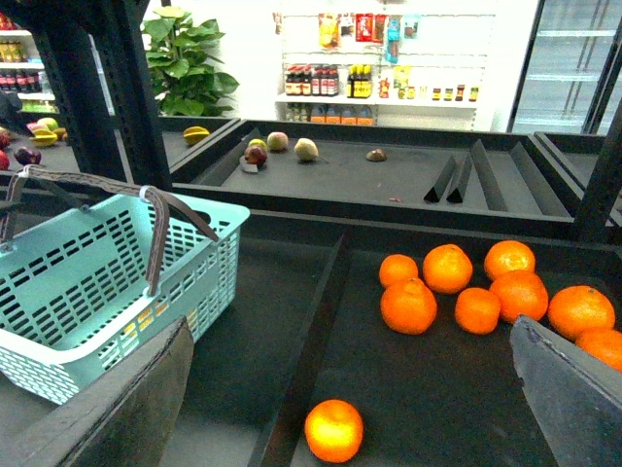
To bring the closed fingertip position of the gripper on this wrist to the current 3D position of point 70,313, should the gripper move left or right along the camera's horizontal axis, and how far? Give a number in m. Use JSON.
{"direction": "left", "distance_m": 0.430}

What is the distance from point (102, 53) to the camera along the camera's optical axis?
31.97 inches

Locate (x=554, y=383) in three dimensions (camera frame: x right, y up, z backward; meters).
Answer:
(0.053, -0.032, -0.083)

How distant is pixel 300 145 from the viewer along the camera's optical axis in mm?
1402

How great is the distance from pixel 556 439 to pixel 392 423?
19.88 inches

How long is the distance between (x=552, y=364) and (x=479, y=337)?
63.9 centimetres

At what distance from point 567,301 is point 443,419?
30.0 centimetres

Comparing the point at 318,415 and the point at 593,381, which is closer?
the point at 593,381

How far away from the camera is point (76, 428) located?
0.063 m

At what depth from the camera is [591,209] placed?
0.793 m

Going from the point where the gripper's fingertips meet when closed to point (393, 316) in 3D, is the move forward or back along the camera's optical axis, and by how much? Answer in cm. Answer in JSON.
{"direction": "forward", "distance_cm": 56.3}

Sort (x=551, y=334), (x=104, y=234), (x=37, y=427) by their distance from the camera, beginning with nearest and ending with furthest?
(x=37, y=427) → (x=551, y=334) → (x=104, y=234)

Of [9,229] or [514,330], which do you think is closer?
[514,330]

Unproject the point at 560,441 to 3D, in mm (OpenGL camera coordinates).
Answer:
(54, -44, -83)

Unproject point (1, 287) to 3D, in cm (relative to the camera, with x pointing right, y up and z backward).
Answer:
(-45.8, -7.3, -56.6)

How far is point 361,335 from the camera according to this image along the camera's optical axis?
26.89 inches

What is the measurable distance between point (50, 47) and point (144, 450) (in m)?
1.018

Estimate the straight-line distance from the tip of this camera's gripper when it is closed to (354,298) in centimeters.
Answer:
67.5

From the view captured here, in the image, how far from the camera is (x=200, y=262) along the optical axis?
1.889 feet

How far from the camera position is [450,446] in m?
0.506

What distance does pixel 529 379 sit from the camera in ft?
0.300

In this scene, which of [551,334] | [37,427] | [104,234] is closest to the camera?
[37,427]

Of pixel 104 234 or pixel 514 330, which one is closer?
pixel 514 330

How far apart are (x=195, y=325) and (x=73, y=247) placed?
0.262m

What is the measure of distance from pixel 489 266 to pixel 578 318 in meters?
0.189

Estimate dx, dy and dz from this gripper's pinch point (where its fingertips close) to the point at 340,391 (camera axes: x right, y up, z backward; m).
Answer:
(0.036, -0.210, -0.485)

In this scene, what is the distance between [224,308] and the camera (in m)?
0.705
